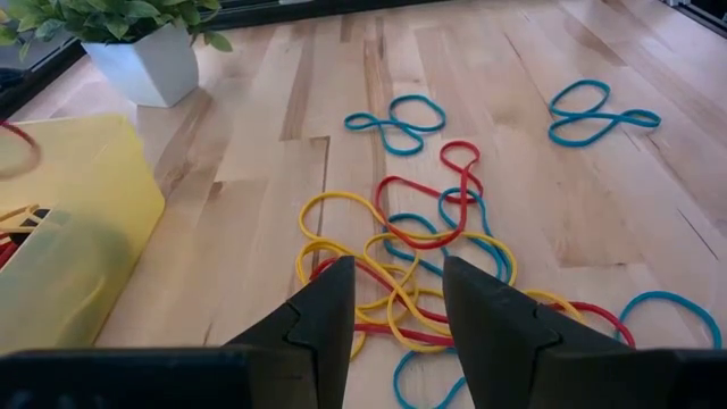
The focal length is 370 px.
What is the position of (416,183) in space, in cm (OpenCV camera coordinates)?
(3.3, -1.6, 24.8)

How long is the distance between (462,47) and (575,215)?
239 millimetres

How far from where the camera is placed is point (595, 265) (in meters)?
0.19

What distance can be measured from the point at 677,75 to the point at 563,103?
103 millimetres

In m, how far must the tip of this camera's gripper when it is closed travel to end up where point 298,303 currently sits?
0.04

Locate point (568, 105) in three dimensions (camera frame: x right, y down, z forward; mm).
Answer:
(160, -82, 290)

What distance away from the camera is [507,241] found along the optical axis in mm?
208

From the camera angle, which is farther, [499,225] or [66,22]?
[66,22]

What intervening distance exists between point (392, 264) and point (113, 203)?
16.4 centimetres

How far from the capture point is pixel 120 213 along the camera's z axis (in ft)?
0.71

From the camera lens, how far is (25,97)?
1.354 ft

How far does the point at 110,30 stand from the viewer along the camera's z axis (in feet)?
0.91

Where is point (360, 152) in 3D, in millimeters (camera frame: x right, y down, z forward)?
(-5, -42, 279)

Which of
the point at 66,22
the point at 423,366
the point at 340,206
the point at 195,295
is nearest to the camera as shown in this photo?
the point at 423,366

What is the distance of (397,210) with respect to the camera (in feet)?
0.77

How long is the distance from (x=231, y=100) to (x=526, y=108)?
271 mm

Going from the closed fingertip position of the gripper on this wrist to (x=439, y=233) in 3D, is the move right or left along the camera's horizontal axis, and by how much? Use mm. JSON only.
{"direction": "right", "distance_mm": 32}

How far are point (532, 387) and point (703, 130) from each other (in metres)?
0.29

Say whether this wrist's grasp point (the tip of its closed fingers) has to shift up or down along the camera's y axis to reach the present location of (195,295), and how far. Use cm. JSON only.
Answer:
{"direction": "down", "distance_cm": 3.1}

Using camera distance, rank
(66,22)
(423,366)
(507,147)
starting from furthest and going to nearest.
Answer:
(66,22), (507,147), (423,366)

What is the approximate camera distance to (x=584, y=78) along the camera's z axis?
0.31m

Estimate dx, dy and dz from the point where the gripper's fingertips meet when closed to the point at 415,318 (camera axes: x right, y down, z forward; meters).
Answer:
(0.014, 0.036, 0.072)

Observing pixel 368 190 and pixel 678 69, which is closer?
pixel 368 190

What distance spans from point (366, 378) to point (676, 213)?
0.642 ft

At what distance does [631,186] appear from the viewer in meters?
0.22

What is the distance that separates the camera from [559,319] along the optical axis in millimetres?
67

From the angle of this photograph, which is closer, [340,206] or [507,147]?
[340,206]
